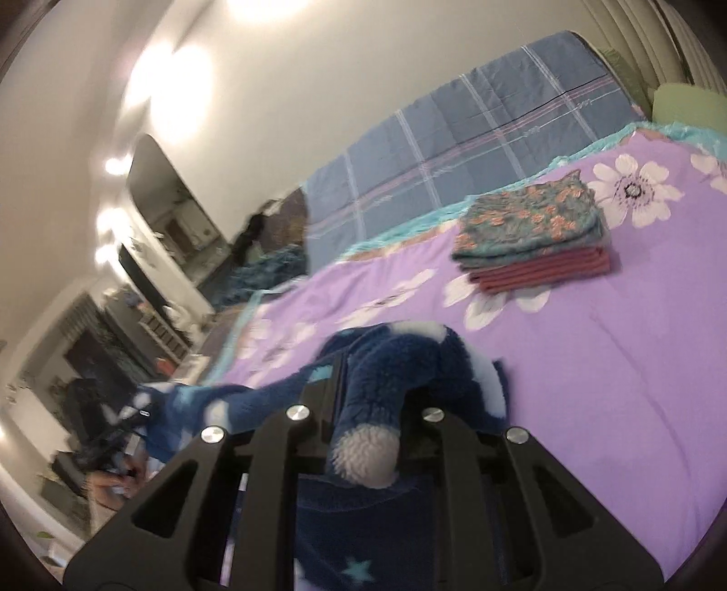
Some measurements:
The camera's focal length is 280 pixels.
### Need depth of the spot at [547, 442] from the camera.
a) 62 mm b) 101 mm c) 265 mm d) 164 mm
d) 164 mm

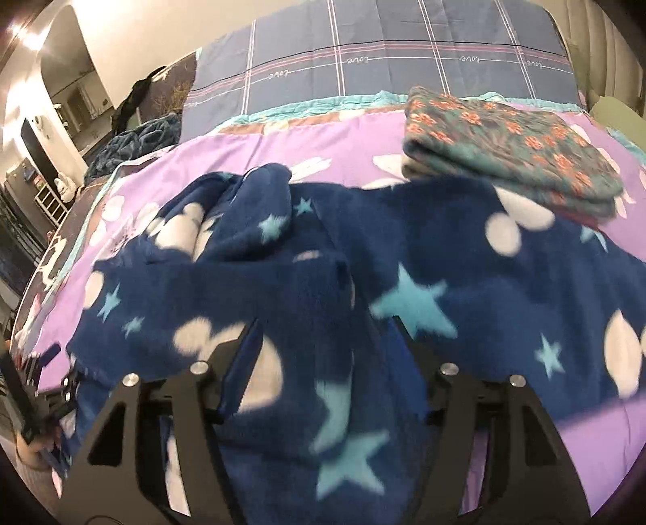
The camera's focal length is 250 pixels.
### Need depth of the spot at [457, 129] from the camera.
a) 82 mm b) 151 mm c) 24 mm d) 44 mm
b) 151 mm

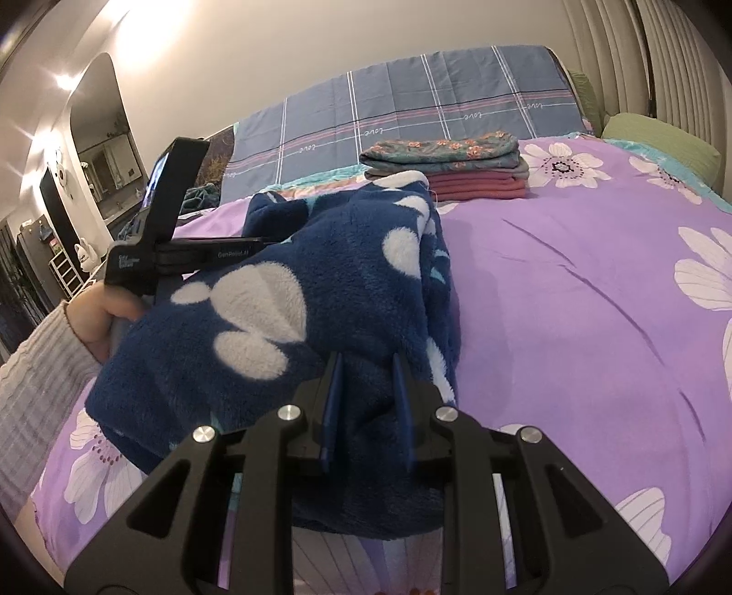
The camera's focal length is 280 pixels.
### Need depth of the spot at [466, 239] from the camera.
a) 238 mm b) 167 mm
a) 238 mm

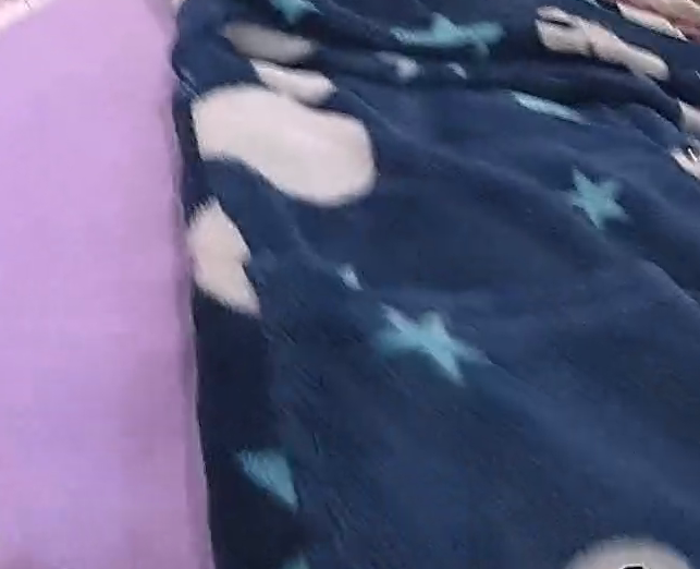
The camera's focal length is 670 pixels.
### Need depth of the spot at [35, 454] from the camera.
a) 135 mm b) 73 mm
a) 135 mm

